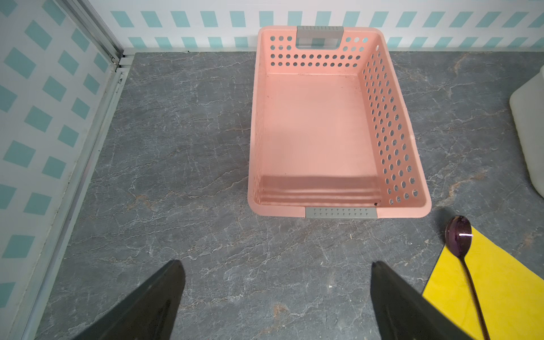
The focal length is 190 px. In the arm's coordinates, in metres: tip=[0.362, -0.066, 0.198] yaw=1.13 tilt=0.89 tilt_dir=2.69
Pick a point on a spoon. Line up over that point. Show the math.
Spoon: at (459, 238)
Spot straight below the gripper: (272, 263)
Offset right in the picture ≈ 0.260 m
Offset up in the picture ≈ 0.025 m
Picture right, in the arm's axes = (cos(yaw), sin(yaw)) = (cos(1.13), sin(1.13)) = (0.427, 0.904)
Picture up, in the arm's axes = (-sin(yaw), cos(yaw)) = (-0.904, 0.427)
Move = offset right · picture right + offset up · picture up = 0.260 · (0.427, 0.904) + 0.025 · (-0.904, 0.427) = (0.088, 0.246) m
Target = tip + move = (0.362, -0.066) + (0.088, 0.246) = (0.450, 0.180) m
Distance to move = √(0.088² + 0.246²) = 0.261 m
Lined up before moving (within 0.02 m)? 0.261 ≥ 0.02, so no
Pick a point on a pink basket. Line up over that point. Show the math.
Pink basket: at (391, 132)
Spot straight below the gripper: (272, 263)
Offset right in the picture ≈ 0.179 m
Offset up in the picture ≈ 0.164 m
Picture right, in the arm's axes = (cos(yaw), sin(yaw)) = (cos(1.13), sin(1.13)) = (0.427, 0.904)
Picture up, in the arm's axes = (-sin(yaw), cos(yaw)) = (-0.904, 0.427)
Move = offset right · picture right + offset up · picture up = 0.179 · (0.427, 0.904) + 0.164 · (-0.904, 0.427) = (-0.072, 0.232) m
Target = tip + move = (0.362, -0.066) + (-0.072, 0.232) = (0.290, 0.166) m
Distance to move = √((-0.072)² + 0.232²) = 0.243 m
Lined up before moving (within 0.02 m)? 0.243 ≥ 0.02, so no
